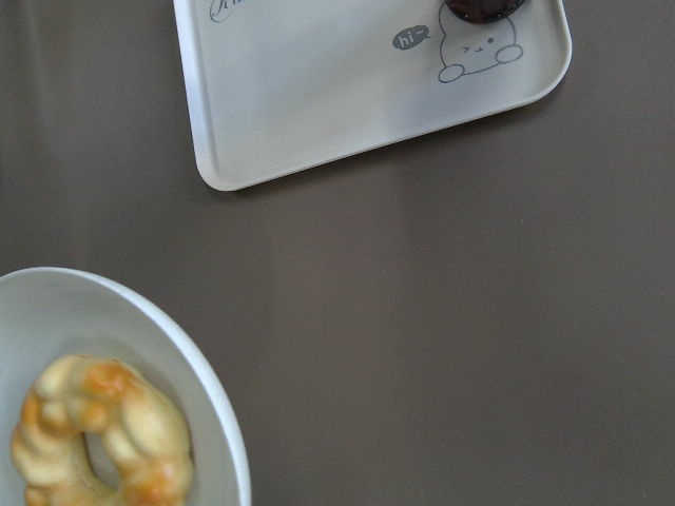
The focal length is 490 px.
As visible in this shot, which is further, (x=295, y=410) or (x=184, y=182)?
(x=184, y=182)

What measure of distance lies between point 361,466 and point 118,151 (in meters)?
0.376

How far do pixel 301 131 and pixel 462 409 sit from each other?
0.828 ft

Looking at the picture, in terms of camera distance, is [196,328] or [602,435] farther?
[196,328]

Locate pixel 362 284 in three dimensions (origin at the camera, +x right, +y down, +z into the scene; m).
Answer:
(0.018, 0.026, 0.385)

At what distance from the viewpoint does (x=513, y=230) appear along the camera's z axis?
1.123ft

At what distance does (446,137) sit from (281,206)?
147mm

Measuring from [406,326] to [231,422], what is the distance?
0.607 feet

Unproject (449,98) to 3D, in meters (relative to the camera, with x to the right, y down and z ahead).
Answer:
(0.082, -0.113, 0.359)

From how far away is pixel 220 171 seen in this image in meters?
0.437

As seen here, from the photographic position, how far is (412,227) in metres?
0.370

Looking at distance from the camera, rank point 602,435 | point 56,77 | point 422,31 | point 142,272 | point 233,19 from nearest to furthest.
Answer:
point 602,435, point 422,31, point 233,19, point 142,272, point 56,77

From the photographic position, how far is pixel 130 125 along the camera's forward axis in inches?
19.12

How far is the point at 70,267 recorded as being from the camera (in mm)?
513

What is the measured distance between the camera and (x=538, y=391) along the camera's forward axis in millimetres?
333

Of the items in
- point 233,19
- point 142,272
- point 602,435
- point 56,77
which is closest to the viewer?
point 602,435

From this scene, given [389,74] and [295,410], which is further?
[295,410]

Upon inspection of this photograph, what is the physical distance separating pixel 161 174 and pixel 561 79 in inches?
13.82

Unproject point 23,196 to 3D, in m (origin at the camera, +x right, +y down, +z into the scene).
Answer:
(-0.352, -0.061, 0.544)

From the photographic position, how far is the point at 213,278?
1.445 ft

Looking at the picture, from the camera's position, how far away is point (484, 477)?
13.56 inches

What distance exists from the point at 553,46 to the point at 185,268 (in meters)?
0.350

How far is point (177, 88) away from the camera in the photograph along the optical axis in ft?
1.519
